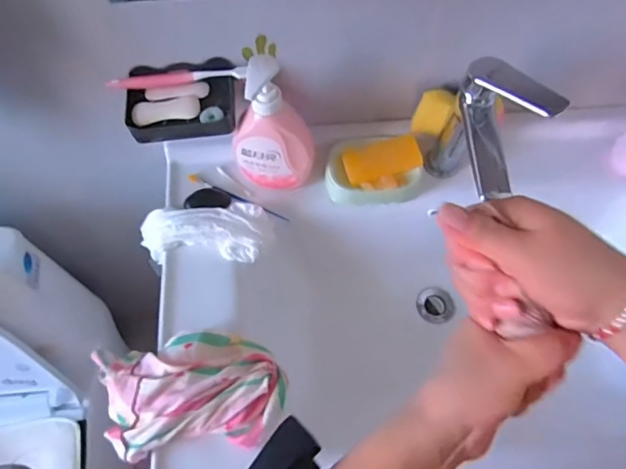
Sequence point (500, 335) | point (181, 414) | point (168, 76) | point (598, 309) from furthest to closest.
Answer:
point (168, 76)
point (181, 414)
point (500, 335)
point (598, 309)

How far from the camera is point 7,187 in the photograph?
2.670 feet

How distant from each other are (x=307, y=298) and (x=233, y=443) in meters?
0.248

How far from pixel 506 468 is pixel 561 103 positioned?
17.98 inches

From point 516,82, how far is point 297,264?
366 mm

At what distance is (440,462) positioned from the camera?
1.029 feet

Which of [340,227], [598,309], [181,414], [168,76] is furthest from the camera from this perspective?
[340,227]

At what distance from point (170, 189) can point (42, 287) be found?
0.333m

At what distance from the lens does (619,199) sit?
758 mm

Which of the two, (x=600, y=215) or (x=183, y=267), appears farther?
(x=600, y=215)

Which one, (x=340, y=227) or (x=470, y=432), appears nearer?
(x=470, y=432)

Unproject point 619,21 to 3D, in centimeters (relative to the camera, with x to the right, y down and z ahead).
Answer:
(38.7, -26.9, 65.6)

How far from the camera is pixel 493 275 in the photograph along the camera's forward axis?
31.4 cm

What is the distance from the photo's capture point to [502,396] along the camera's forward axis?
0.306 m

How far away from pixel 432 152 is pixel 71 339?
73.3 centimetres

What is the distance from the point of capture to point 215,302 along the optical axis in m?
0.627

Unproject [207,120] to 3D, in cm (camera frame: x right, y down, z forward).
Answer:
(-13.3, -14.1, 59.4)

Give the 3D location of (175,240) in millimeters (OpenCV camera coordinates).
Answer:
(-189, 9, 641)

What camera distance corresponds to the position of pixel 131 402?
1.671 ft

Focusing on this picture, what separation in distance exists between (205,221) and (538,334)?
0.442 meters

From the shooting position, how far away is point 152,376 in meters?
0.513

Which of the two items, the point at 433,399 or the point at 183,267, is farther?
the point at 183,267

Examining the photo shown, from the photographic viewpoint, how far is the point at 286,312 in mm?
710
